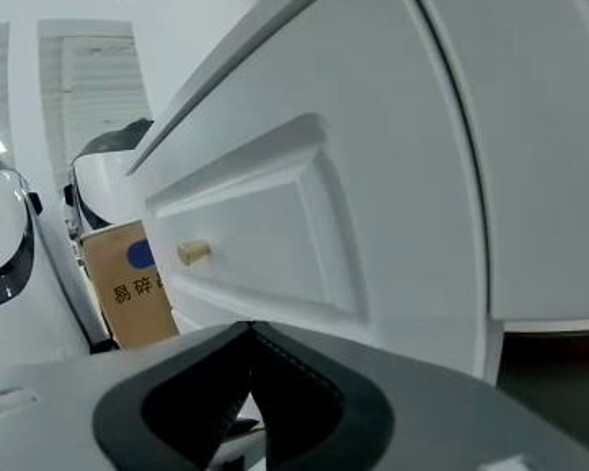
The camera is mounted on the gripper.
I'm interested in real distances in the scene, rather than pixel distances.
The direct distance between the spot at x=384, y=44 and the spot at x=126, y=67 works out to 122.4 in.
From the viewpoint, the spot at x=126, y=67 is farther than the spot at x=325, y=106 by approximately 71.3 in.
The depth of the spot at x=384, y=44 is 2.8 in.
The camera depth at the spot at x=234, y=137 is 5.3 in.
Relative to the camera, the spot at x=70, y=155 sits at a depth of 115.1 in.
The vector from the spot at x=444, y=10 to the spot at x=234, y=137 has a length of 4.6 in.
In this image, the depth of the spot at x=444, y=10 is roughly 2.2 in.
From the lens, the spot at x=87, y=171 is about 27.0 in away.
